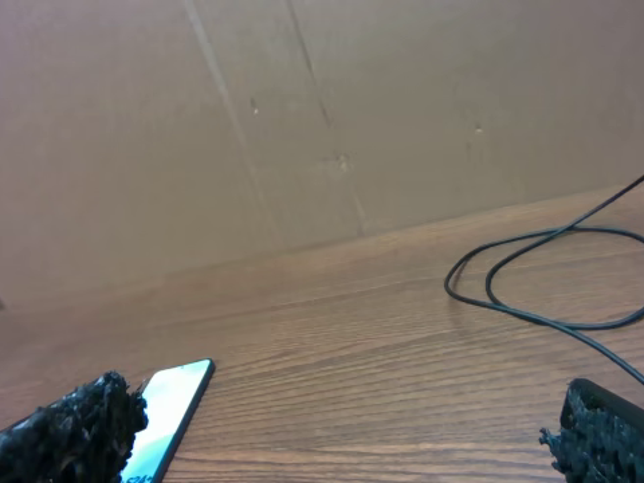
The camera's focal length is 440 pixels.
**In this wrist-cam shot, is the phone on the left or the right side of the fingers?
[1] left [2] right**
1

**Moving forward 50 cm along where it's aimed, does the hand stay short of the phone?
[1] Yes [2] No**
2

